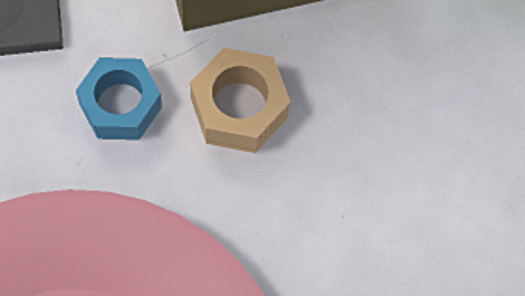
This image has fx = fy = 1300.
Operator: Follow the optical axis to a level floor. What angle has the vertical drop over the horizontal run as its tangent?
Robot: about 71 deg
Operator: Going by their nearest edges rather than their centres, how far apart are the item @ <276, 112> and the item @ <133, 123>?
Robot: about 1.3 centimetres
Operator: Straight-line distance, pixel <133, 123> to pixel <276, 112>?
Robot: about 6.1 centimetres
